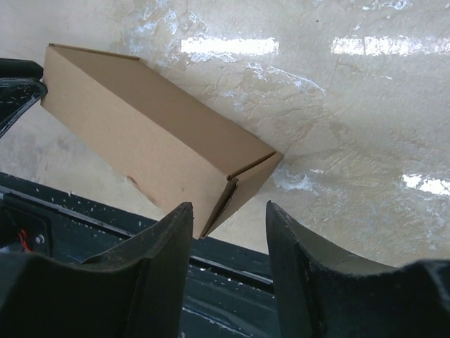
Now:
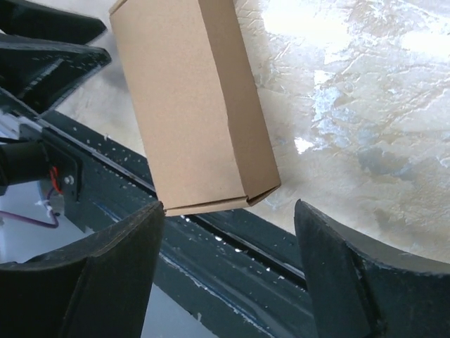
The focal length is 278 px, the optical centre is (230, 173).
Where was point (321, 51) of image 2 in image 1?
[230, 105]
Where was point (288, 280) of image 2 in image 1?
[246, 284]
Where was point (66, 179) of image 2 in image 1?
[37, 239]
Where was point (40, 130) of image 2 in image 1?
[2, 197]
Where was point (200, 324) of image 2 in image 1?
out of view
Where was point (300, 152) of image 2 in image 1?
hidden
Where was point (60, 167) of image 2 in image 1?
[29, 229]
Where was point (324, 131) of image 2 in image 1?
hidden
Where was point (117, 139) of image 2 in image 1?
[80, 194]
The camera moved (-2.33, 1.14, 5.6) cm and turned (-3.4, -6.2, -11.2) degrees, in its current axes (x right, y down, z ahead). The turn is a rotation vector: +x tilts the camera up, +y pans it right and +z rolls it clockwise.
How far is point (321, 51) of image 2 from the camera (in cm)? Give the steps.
Same point in image 1: (230, 105)
Lens distortion: small
With the camera's turn undone = (230, 105) rotated by (3.4, 6.2, 11.2) degrees = (275, 91)
Parallax in x = 275 - 321 = -46 px
Pixels from centre = 275 - 230 = 45 px
Depth = (focal length · move right - pixels from centre · move ahead) / parallax = (278 · (-2.33) - 45 · 5.6) / (-46) = (-647.74 - 252) / (-46) = -899.74 / (-46) = 19.6 cm
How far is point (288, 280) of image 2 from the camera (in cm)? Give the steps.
Same point in image 1: (246, 284)
Lens distortion: small
With the camera's turn undone = (246, 284) rotated by (3.4, 6.2, 11.2) degrees = (256, 270)
Parallax in x = 256 - 288 = -32 px
Pixels from centre = 256 - 230 = 26 px
Depth = (focal length · move right - pixels from centre · move ahead) / parallax = (278 · (-2.33) - 26 · 5.6) / (-32) = (-647.74 - 145.6) / (-32) = -793.34 / (-32) = 24.8 cm
